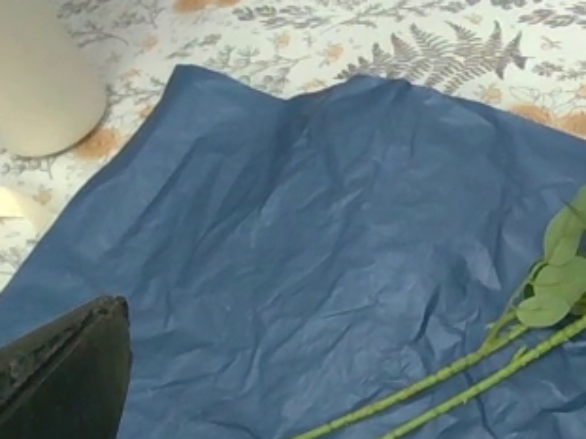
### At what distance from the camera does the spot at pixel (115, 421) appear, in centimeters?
Estimated at 14.4 cm.

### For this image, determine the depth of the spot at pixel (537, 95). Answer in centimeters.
Roughly 60.1 cm.

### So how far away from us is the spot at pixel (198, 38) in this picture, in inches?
Roughly 30.5 in.

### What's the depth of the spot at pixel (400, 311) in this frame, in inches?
Roughly 19.0 in from the viewpoint.

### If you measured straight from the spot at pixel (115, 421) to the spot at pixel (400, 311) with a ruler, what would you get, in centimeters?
Around 35.1 cm.

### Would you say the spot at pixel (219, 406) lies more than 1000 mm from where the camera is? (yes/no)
no

